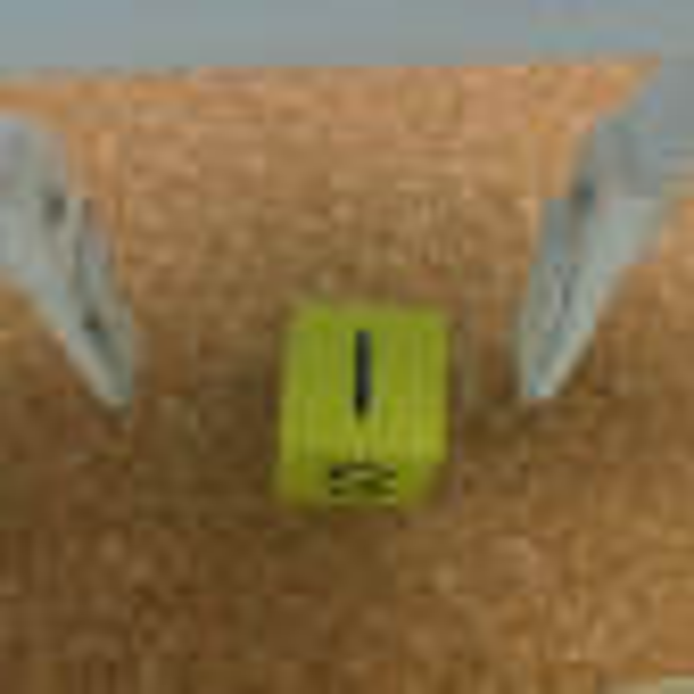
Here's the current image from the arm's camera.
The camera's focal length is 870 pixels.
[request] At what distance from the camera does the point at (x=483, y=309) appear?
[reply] Approximately 234 millimetres.
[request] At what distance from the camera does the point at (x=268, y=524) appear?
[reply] Approximately 203 millimetres.
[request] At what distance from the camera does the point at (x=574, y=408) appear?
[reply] Approximately 223 millimetres.
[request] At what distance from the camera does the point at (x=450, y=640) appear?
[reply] Approximately 194 millimetres.
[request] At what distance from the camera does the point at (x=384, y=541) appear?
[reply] Approximately 203 millimetres.
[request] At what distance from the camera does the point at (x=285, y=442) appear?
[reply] Approximately 177 millimetres.
